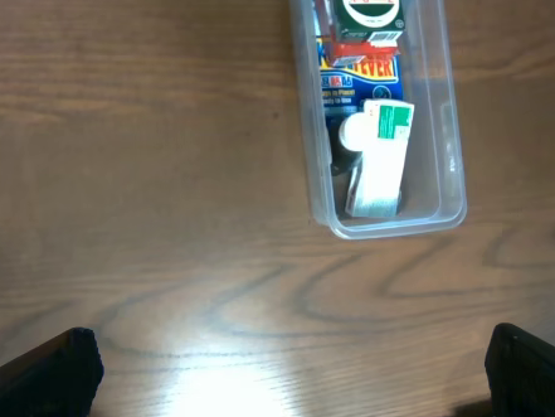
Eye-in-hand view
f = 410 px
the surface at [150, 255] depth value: 420 mm
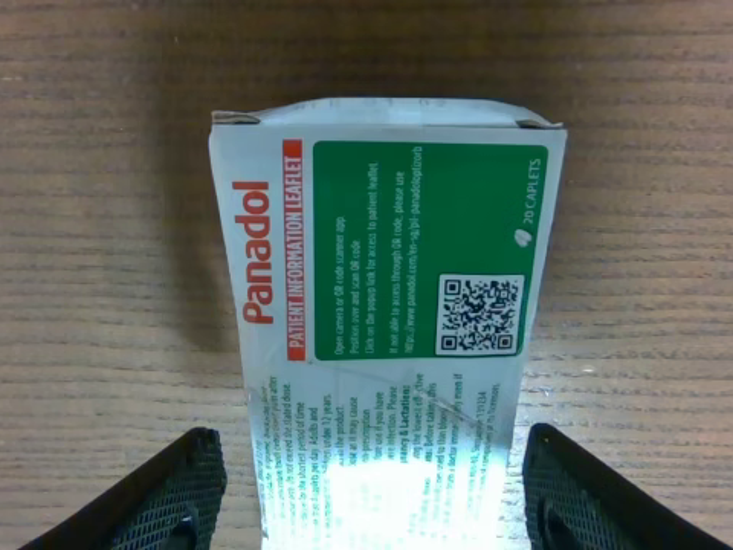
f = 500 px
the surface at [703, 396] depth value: 120 mm
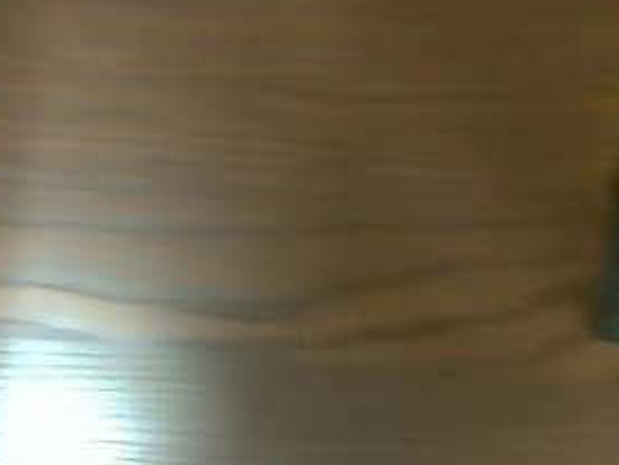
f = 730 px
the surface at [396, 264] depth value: 310 mm
